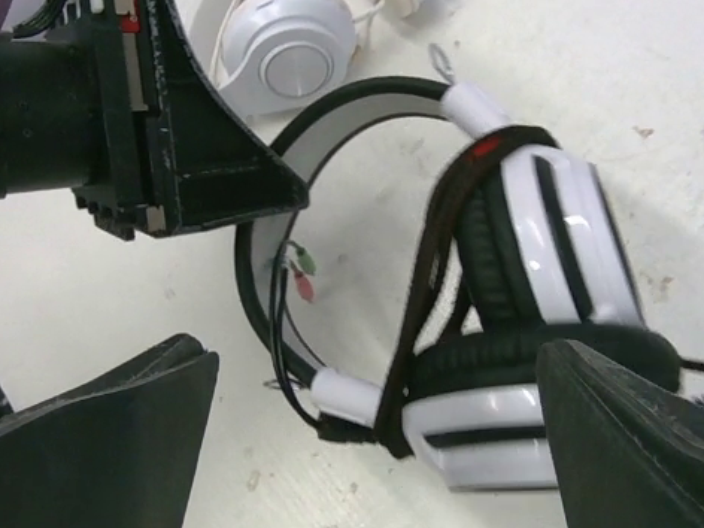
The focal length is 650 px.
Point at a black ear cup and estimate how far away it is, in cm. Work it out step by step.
Position in the image: (494, 278)
Edges: (461, 264), (518, 248)
Span in the image = sqrt((518 - 461)^2 + (264 - 248)^2) = 59 px
True span ≈ 2.1 cm
Distance from the camera = focal length * true span / span in the image = 650 * 2.1 / 59 = 23.1 cm
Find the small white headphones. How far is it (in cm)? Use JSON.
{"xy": [278, 36], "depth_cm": 40.2}
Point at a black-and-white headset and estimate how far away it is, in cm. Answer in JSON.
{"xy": [546, 275], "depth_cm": 21.0}
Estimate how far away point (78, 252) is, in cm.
48.2
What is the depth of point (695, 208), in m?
0.361
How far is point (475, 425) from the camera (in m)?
0.205
